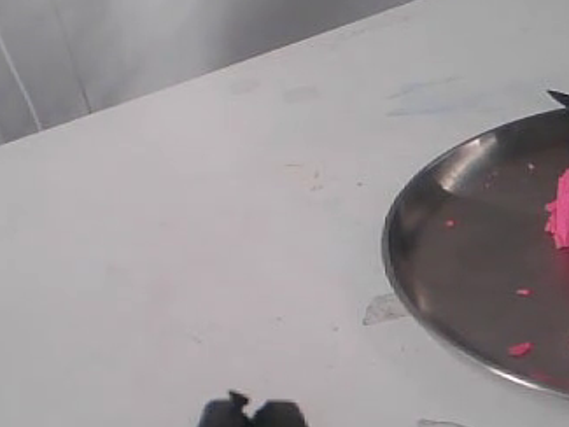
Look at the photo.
**Question:** I want the one farther from the camera, the surface at x=513, y=132 or the surface at x=177, y=88.
**Answer:** The surface at x=177, y=88 is further.

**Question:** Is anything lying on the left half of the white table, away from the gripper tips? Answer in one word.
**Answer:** No

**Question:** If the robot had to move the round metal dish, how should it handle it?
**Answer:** Grip the rim and keep it level

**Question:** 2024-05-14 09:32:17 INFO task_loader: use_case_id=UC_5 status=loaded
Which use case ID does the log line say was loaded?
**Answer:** UC_5

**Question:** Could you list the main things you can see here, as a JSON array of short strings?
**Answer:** ["round metal plate", "pink material", "small pink crumbs", "white table", "dark gripper tips", "dark pointed object"]

**Question:** Going by depth from the camera, is the surface at x=422, y=363 the nearer one relative to the surface at x=344, y=237?
**Answer:** Yes

**Question:** Tell me the distance from the viewpoint to the plate located at x=454, y=282. (in inches)
**Answer:** Its depth is about 17.1 inches.

**Question:** Seen from the camera, which is farther off, the surface at x=268, y=426 or the surface at x=505, y=196?
**Answer:** The surface at x=505, y=196 is more distant.

